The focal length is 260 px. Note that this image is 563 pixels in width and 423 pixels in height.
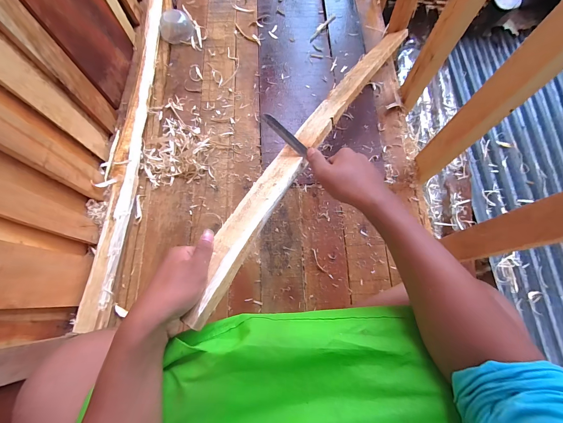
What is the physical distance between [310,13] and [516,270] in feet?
4.02

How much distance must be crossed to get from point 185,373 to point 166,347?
1.42 inches

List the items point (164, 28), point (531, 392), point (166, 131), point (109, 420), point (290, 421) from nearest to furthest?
point (531, 392)
point (109, 420)
point (290, 421)
point (166, 131)
point (164, 28)

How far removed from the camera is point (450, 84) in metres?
1.19

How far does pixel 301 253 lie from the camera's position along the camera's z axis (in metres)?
0.54

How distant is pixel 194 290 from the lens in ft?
0.96

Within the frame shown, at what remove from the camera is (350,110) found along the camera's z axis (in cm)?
65.1

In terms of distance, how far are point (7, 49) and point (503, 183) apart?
156.1 cm

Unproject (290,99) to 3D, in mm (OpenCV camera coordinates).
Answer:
(22, -281, 655)

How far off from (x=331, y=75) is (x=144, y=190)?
539 millimetres

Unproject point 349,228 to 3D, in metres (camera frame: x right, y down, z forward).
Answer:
(0.144, 0.035, 0.556)

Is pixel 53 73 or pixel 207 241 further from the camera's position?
pixel 53 73

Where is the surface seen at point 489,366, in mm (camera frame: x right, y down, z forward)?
(197, 146, 248)

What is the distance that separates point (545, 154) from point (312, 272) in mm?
1361

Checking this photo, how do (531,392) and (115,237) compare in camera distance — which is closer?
(531,392)

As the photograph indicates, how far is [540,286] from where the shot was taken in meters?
1.07

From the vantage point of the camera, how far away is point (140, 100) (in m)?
0.62

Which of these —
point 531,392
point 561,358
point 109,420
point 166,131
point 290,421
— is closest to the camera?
point 531,392

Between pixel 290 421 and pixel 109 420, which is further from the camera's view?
pixel 290 421

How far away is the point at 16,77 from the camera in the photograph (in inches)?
15.62

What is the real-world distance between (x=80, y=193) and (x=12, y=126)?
167 millimetres

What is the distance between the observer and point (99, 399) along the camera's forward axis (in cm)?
24.4

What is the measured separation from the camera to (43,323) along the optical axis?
427 millimetres
